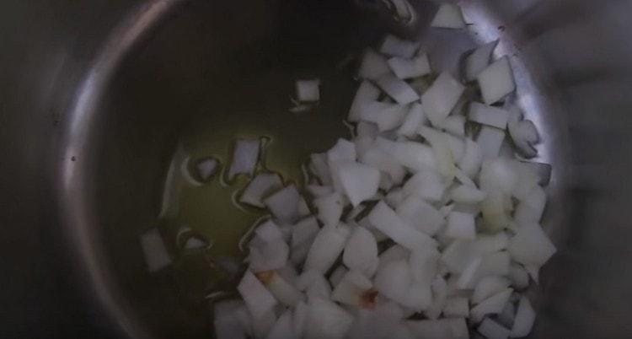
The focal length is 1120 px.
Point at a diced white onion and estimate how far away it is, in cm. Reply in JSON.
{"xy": [496, 81], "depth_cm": 30.1}
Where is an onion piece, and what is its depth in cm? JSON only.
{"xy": [398, 228], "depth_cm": 28.0}
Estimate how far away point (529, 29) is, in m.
0.305
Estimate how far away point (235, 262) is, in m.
0.289
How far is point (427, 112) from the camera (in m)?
0.293
